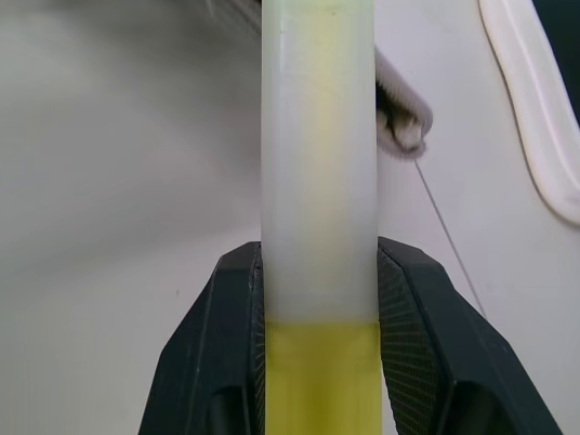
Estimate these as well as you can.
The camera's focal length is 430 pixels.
Point to the pale-yellow highlighter, then give the depth in inches. If it isn't there, say "N/A". (320, 159), 3.5in
